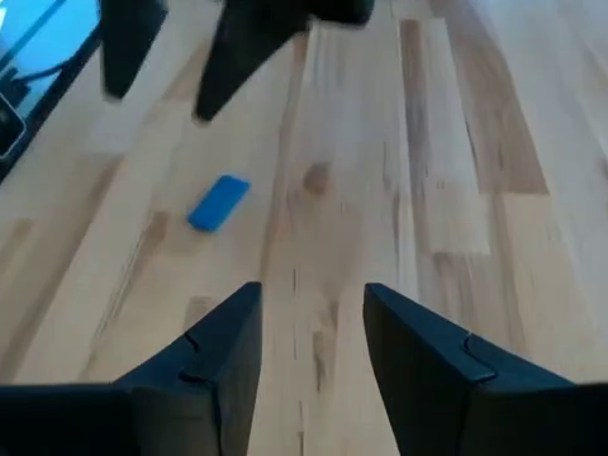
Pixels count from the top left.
(1) Can you tell how far the point at <408, 352> is from the camera?
[a] 80 millimeters [b] 290 millimeters [c] 153 millimeters
Solution: a
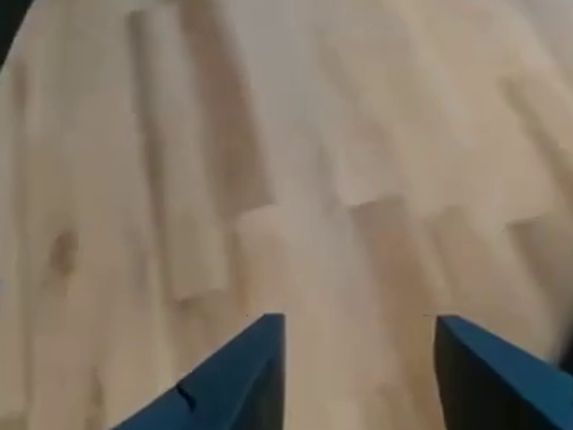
(2) Can you tell how far the point at <294, 306> is from the camera?
[a] 543 millimeters [b] 139 millimeters [c] 219 millimeters [d] 345 millimeters
Solution: d
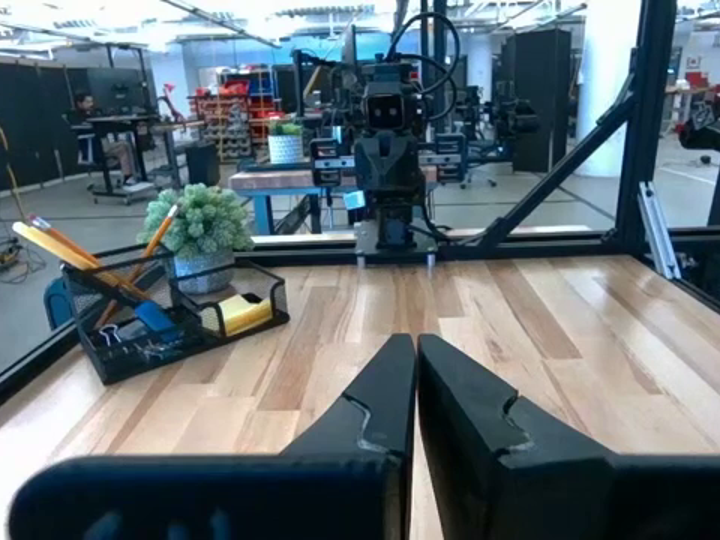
(3) Can you tell how far the point at <596, 276> is from the camera?
[a] 1165 millimeters [b] 223 millimeters [c] 387 millimeters [d] 671 millimeters
Solution: d
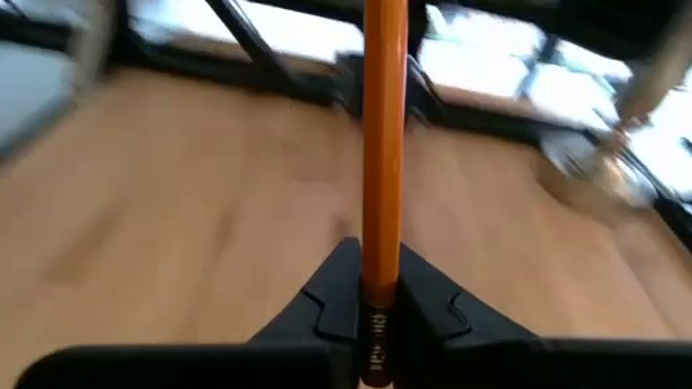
(4) Can you tell how far the point at <13, 136> is from the camera?
[a] 609 millimeters [b] 403 millimeters [c] 267 millimeters
Solution: b
